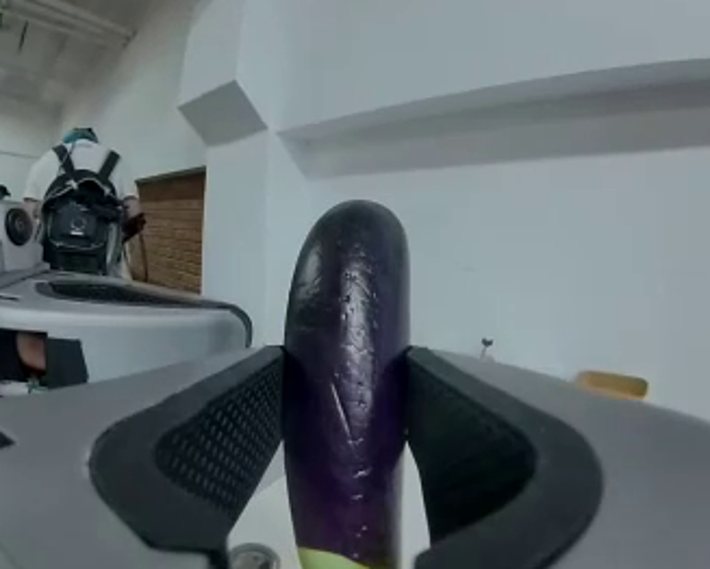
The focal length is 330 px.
Measured point to point, pixel (x=368, y=161) and the eggplant located at (x=350, y=268) are 106.0 centimetres apart.
Out of the eggplant located at (x=350, y=268) and pixel (x=276, y=20), the one further from the camera is pixel (x=276, y=20).
Straight-line distance, pixel (x=374, y=363) to pixel (x=263, y=46): 130.2 centimetres.
In the real scene, pixel (x=478, y=9) and pixel (x=155, y=14) are separated by 292.4 centimetres, point to point.
Pixel (x=478, y=9) appears at a camera distance of 65.2 centimetres.
The direct distance between pixel (x=276, y=20) and pixel (x=472, y=305) works out to 127.8 centimetres.
The distance from the camera to pixel (x=374, y=363) comes out to 10.9 centimetres.
Pixel (x=472, y=305) appears at a camera distance of 95.3 centimetres.
